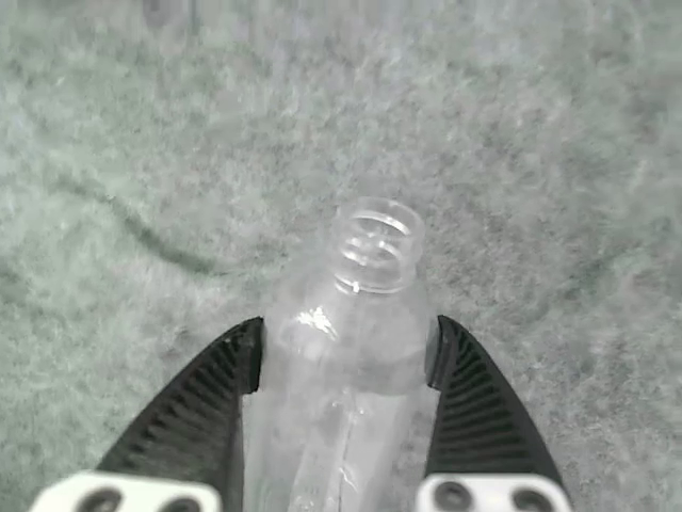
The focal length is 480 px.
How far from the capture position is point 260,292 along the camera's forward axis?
0.17 m

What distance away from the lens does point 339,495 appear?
149 millimetres

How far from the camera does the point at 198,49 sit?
157 millimetres

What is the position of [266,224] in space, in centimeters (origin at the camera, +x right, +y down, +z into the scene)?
(-2.5, -1.0, 16.9)

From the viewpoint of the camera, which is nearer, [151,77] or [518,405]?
[518,405]

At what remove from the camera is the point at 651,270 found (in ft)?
0.57

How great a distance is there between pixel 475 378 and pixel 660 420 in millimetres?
129

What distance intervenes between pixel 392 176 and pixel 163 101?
3.17 inches

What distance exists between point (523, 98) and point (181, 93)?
114mm

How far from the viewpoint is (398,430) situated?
5.97 inches

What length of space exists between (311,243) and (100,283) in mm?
76

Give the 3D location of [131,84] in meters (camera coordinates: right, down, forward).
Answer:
(-0.067, -0.055, 0.159)

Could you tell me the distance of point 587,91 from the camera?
0.530 feet

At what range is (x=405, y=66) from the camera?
0.521 ft

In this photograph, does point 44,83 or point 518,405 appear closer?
point 518,405

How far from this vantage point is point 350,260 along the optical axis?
0.474 ft

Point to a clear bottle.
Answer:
(372,246)
